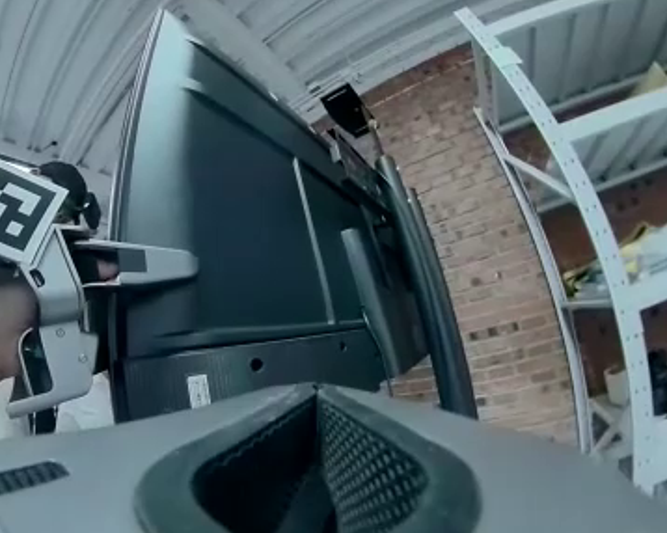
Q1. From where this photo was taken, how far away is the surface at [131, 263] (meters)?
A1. 0.165

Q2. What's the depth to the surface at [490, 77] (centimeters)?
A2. 86.5

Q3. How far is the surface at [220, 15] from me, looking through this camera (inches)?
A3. 44.6

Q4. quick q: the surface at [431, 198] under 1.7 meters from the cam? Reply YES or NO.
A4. YES

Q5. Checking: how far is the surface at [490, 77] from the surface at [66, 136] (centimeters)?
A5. 293.2

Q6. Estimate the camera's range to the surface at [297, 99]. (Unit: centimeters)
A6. 176.8

